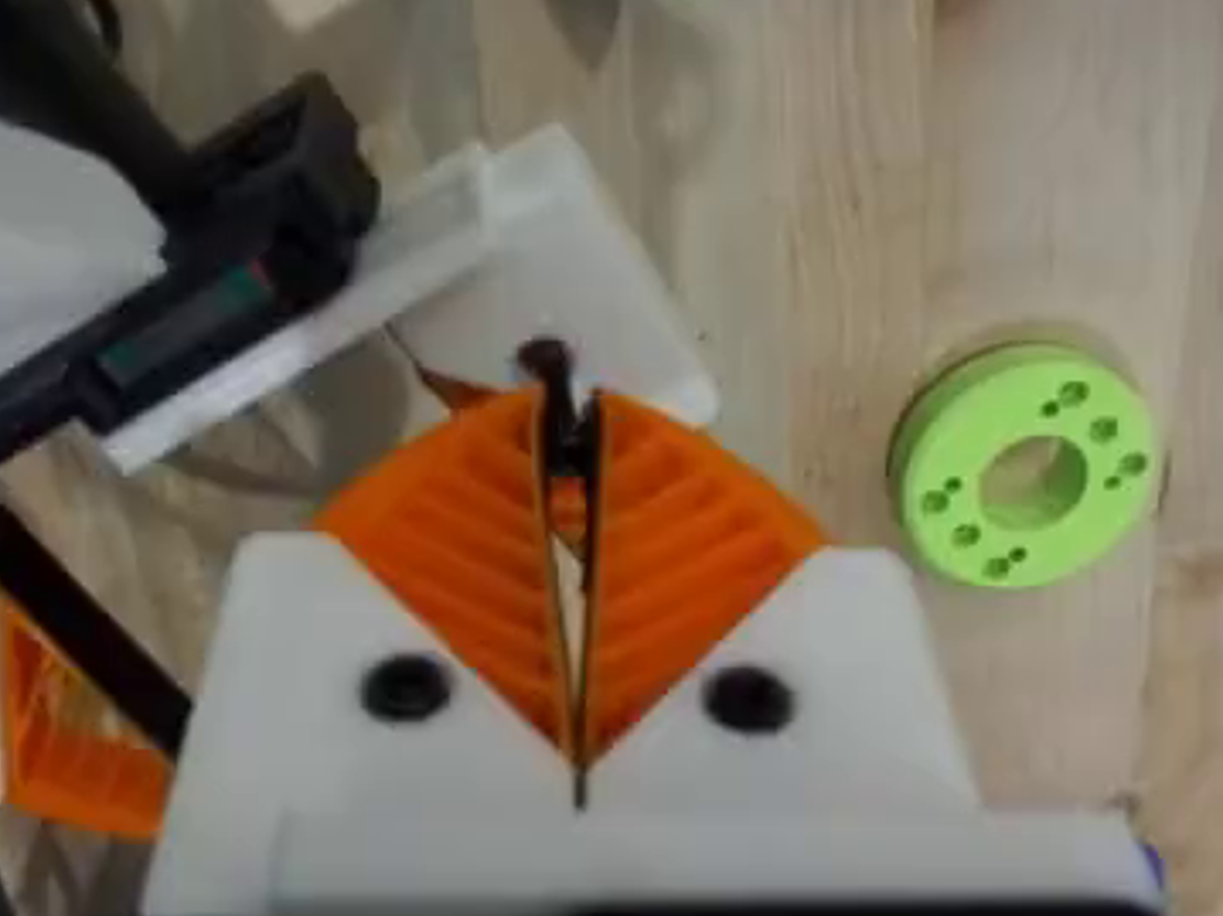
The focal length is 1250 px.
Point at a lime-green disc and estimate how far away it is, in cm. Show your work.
Pixel: (1027, 451)
Opposite edges: (898, 520), (1147, 410)
Size in the image = √((1147 - 898)² + (520 - 410)²) = 272 px
True size ≈ 8.9 cm
Depth = focal length × true size / size in the image = 1250 × 8.9 / 272 = 40.9 cm
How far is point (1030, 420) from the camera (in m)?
0.41
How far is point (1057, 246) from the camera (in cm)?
40.9
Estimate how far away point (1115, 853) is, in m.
0.10
